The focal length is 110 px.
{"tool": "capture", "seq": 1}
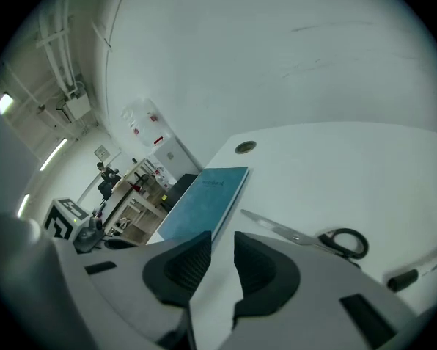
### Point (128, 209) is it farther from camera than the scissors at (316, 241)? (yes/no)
yes

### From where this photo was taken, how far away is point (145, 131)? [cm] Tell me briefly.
Its depth is about 88.1 centimeters.

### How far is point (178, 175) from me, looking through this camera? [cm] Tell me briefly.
Maybe 111.1 centimeters.

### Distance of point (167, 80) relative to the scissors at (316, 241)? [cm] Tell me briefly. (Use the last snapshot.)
Estimated: 100.2 centimeters.

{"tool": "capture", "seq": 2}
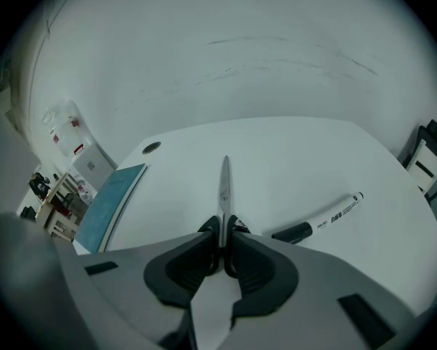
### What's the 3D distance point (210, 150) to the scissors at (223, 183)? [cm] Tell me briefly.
Close to 10.4 centimeters.

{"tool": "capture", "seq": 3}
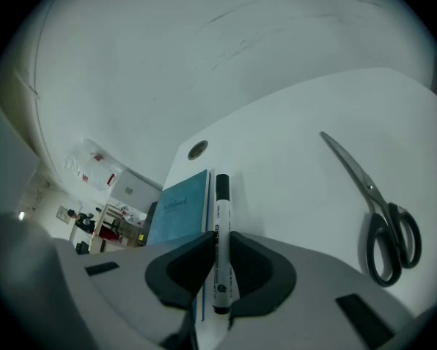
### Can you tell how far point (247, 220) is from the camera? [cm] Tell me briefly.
Estimated at 11.7 centimeters.

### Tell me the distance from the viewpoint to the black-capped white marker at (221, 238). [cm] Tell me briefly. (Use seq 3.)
Close to 10.4 centimeters.

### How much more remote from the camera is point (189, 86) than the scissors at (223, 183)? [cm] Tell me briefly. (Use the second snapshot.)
My estimate is 26.7 centimeters.

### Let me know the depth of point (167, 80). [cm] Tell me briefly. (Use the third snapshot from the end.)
59.1 centimeters or so.

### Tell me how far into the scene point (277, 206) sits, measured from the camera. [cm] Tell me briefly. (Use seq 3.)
It's 10.7 centimeters away.

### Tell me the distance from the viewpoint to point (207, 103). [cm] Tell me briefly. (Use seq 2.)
Its depth is about 48.0 centimeters.

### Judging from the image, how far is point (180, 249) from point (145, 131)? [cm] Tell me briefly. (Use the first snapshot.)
About 113.8 centimeters, straight-line.

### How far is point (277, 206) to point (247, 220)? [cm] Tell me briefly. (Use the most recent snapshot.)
They're about 3.7 centimeters apart.

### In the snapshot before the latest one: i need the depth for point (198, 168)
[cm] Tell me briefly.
Its depth is about 20.2 centimeters.

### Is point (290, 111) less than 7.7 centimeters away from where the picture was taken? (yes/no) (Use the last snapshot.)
no

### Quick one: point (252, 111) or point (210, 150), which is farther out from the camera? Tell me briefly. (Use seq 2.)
Point (252, 111) is deeper.

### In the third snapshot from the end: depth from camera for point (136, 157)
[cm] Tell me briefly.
About 266.1 centimeters.

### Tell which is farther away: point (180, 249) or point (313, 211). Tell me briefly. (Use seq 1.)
Point (313, 211) lies farther out.

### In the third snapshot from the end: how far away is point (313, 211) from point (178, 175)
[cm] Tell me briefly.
It's about 113.3 centimeters.

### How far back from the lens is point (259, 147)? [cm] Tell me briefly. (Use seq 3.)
Around 17.0 centimeters.

